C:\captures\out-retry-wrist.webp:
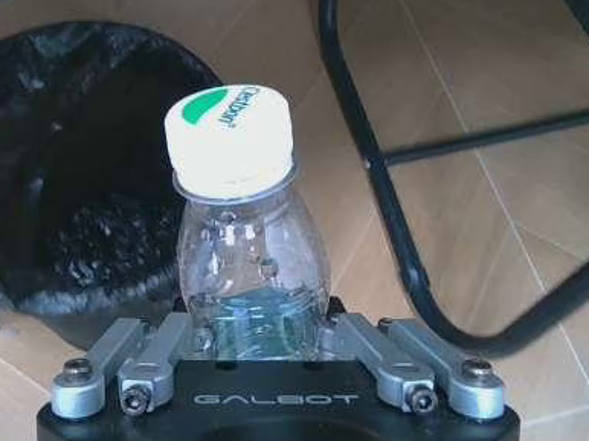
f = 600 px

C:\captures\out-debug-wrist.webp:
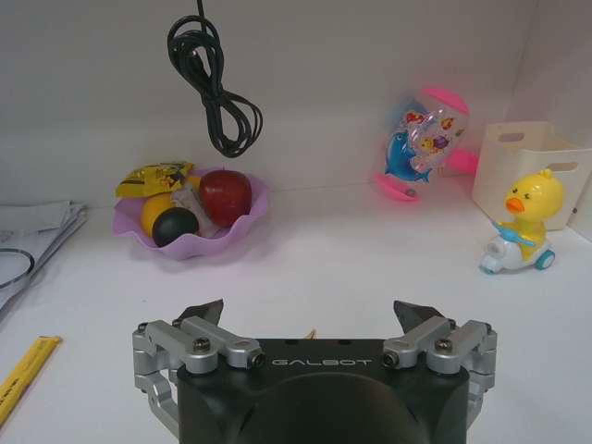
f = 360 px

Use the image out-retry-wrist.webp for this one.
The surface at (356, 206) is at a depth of 73.8 cm.
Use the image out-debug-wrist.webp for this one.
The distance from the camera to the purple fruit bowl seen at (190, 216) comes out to 47.9 cm.
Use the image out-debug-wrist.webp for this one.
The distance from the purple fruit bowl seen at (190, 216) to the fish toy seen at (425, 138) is 34.9 cm.
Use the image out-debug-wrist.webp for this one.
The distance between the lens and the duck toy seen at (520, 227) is 41.2 cm.
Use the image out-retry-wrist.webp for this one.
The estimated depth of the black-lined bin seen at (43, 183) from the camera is 57.4 cm.
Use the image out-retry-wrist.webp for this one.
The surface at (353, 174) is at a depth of 75.4 cm.
